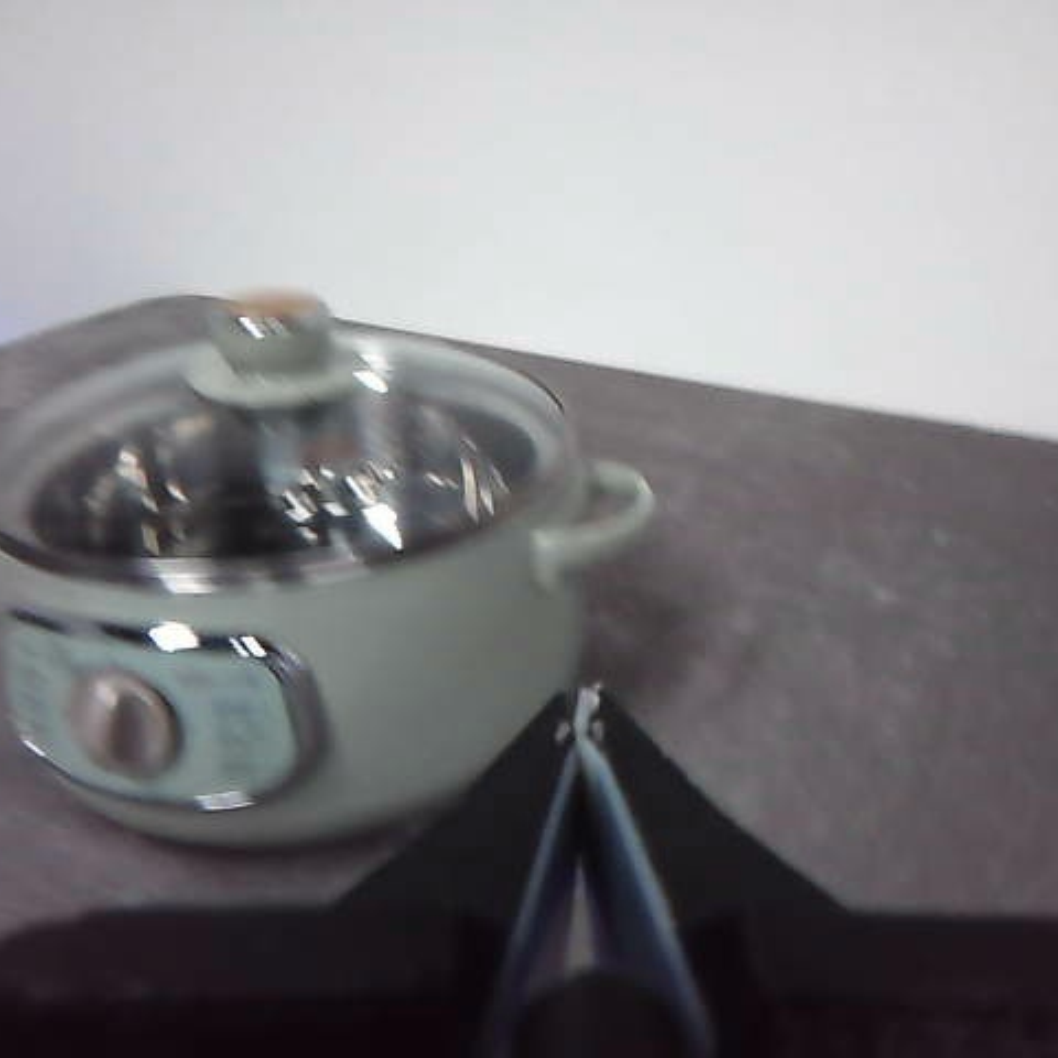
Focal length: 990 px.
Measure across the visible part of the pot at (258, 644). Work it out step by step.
Real size ≈ 25.1 cm
Edge pixels: (158, 834), (389, 331)
Size in pixels = √((389 - 158)² + (834 - 331)²) = 554 px
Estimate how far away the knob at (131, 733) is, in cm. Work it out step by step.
Real size ≈ 4.0 cm
Edge pixels: (80, 682), (166, 767)
Size in pixels = √((166 - 80)² + (767 - 682)²) = 121 px
Depth = focal length × real size / size in pixels = 990 × 4.0 / 121 = 32.7 cm
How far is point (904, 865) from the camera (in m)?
0.395
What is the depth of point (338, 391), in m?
0.402
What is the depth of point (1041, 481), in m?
0.694
